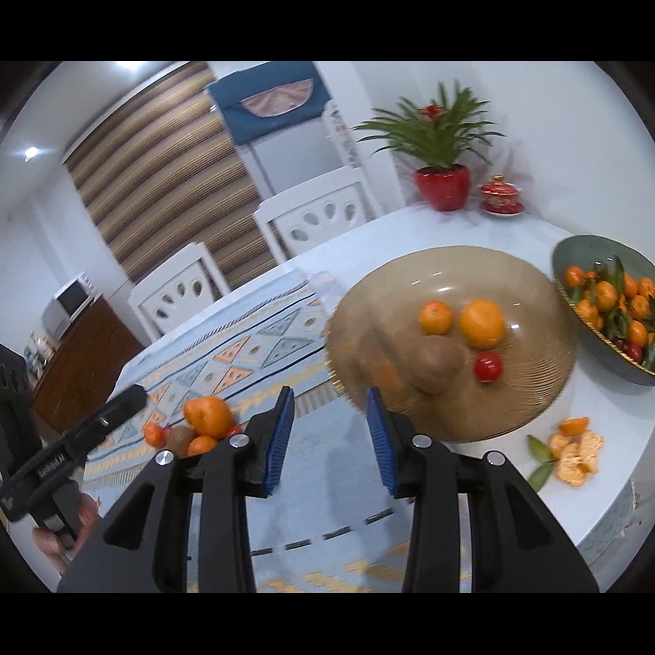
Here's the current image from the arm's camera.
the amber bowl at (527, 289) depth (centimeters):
23
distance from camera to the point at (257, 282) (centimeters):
64
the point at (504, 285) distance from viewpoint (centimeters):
26
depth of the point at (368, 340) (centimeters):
32
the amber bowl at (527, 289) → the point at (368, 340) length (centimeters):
22
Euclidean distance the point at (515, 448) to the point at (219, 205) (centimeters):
193
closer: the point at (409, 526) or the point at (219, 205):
point at (409, 526)
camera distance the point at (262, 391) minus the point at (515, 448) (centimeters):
16
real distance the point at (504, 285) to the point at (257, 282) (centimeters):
56
